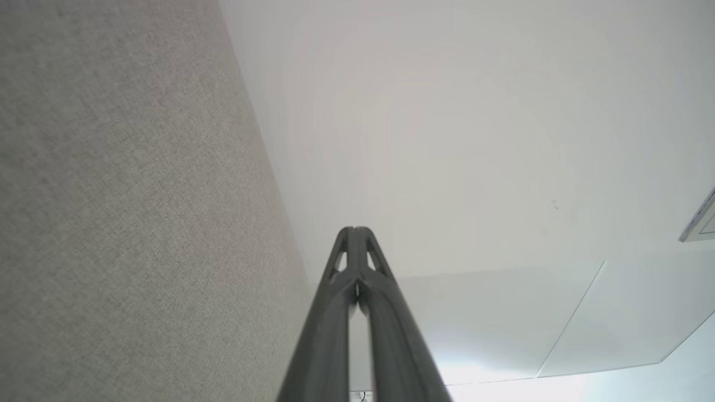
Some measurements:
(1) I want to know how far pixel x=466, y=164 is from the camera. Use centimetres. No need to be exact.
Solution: 56 centimetres.
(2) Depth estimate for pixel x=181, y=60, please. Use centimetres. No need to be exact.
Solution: Maybe 20 centimetres.
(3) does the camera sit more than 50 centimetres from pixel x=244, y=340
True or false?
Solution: false
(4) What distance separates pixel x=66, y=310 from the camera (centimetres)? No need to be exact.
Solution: It's roughly 11 centimetres from the lens.
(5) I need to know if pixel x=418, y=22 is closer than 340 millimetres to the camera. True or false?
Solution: false
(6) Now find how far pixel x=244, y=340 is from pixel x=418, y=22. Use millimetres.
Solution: Around 491 millimetres, point to point.
